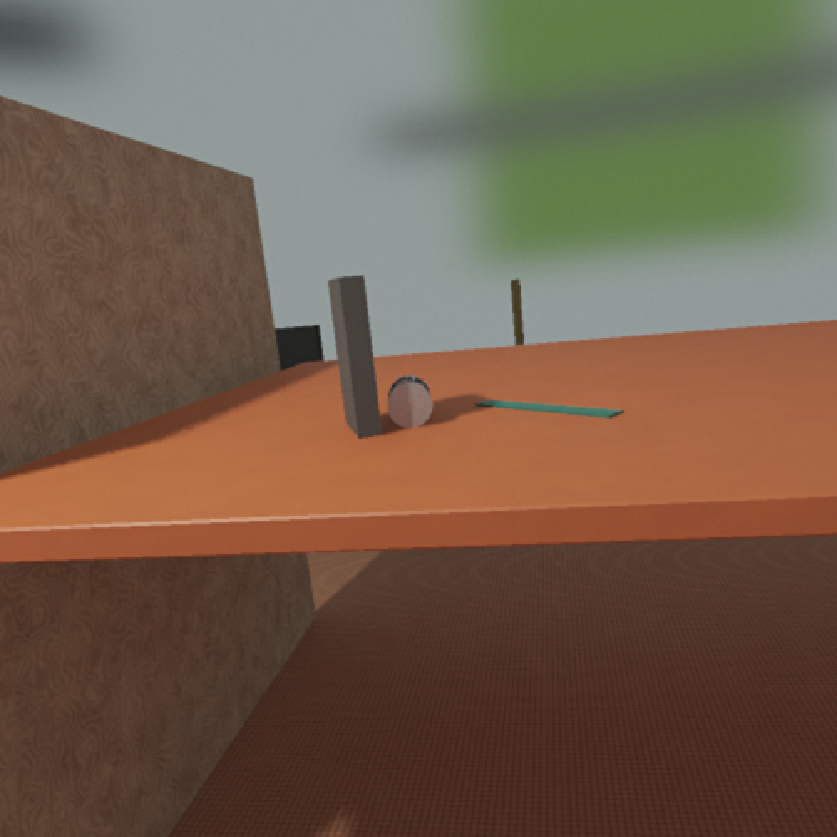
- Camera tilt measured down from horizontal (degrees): 11
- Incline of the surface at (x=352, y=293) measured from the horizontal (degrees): 90
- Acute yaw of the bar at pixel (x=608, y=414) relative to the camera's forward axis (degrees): 40
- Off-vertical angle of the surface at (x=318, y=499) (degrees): 90
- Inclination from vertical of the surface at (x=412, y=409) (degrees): 0
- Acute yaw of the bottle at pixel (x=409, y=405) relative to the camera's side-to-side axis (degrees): 89
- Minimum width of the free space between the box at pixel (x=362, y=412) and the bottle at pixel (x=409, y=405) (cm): 1.3
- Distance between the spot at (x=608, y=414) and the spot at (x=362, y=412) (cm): 27.1
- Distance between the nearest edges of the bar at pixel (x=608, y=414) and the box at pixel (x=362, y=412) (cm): 14.1
